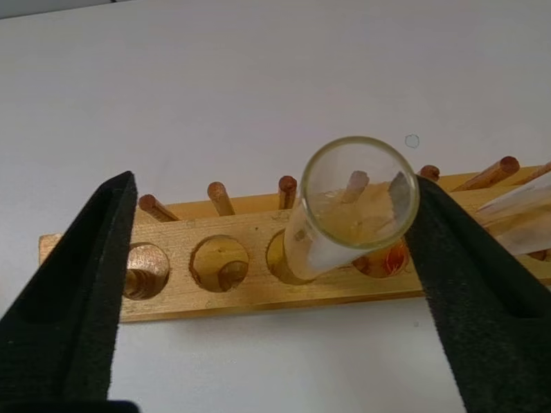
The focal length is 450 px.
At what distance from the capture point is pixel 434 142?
0.908ft

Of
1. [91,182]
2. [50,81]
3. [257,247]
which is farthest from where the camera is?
[50,81]

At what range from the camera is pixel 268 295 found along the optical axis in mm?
168

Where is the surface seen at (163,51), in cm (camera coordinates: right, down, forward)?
(-7.7, -10.7, 29.9)

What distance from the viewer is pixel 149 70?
29.5 centimetres

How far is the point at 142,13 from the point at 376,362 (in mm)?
274

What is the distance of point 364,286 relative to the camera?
0.168 meters

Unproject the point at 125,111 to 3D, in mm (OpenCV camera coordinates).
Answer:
(-100, -64, 288)

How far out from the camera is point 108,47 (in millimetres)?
301

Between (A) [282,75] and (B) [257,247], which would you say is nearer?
(B) [257,247]

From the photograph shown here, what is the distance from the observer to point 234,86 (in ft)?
0.952

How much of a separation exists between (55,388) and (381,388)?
0.683 feet

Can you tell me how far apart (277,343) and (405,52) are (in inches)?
7.79

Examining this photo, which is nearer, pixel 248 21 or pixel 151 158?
pixel 151 158

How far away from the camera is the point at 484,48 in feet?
0.962

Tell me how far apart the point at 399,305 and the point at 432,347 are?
0.027 meters

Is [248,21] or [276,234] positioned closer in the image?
[276,234]

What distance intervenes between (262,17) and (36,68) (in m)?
0.163

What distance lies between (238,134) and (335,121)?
0.200ft

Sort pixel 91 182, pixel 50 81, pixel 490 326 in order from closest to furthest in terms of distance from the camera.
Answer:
pixel 490 326 < pixel 91 182 < pixel 50 81

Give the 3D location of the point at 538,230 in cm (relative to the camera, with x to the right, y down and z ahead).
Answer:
(6.5, 0.6, 11.7)

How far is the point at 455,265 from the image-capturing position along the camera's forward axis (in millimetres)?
94

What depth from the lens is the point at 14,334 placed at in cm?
7.0
